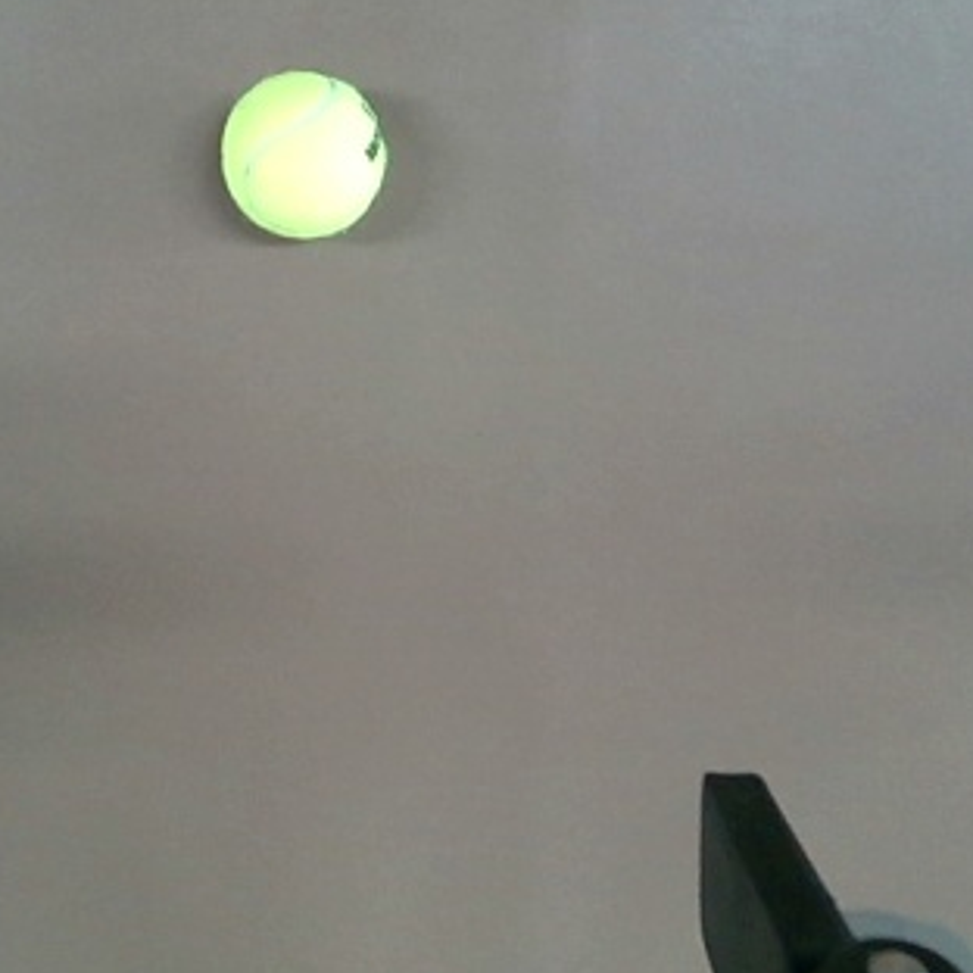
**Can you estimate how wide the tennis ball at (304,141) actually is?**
0.065 m

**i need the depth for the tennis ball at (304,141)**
0.474 m

